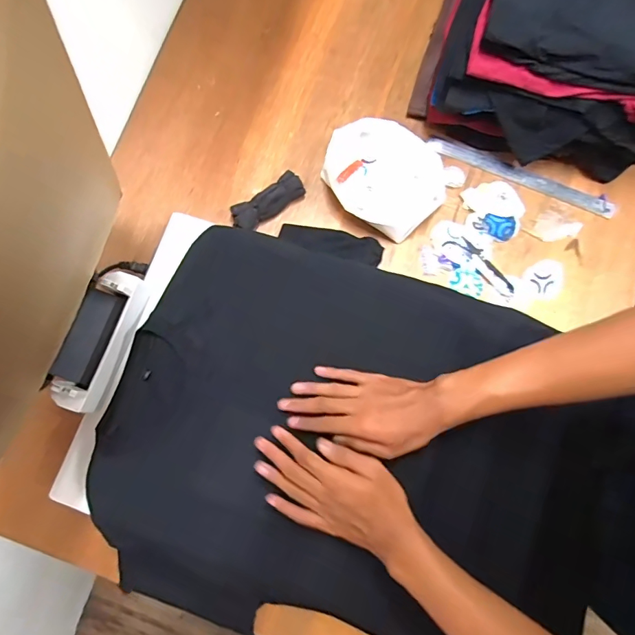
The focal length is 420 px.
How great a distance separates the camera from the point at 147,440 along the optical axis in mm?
520

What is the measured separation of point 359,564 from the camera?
0.549m

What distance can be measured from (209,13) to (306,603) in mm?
981

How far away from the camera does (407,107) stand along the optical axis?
0.753m

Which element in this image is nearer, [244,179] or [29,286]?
[29,286]

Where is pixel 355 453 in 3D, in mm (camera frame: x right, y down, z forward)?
(43, 155, 483)

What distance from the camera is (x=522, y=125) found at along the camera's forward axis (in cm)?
65.1

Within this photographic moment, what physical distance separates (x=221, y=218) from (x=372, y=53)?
1.346ft

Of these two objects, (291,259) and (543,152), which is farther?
(543,152)

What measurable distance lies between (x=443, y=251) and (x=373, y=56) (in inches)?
15.26

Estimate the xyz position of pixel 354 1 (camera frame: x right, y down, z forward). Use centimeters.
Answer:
(6.8, -58.9, 79.1)

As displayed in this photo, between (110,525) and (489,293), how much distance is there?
630mm

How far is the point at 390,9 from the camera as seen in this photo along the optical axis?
0.797m

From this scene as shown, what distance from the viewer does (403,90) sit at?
760 millimetres

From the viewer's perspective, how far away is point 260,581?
0.558 metres

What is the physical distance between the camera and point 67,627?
1336 millimetres

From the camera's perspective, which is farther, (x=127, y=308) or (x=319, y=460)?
(x=127, y=308)

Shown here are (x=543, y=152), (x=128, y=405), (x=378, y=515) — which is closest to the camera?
(x=378, y=515)

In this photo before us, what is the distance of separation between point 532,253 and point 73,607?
1.679 metres

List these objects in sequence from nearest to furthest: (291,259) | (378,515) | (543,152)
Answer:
(378,515), (291,259), (543,152)

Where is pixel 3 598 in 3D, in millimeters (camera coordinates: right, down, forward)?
(-930, 834, 1259)

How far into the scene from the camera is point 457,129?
716 mm

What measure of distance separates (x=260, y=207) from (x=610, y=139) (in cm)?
53.9
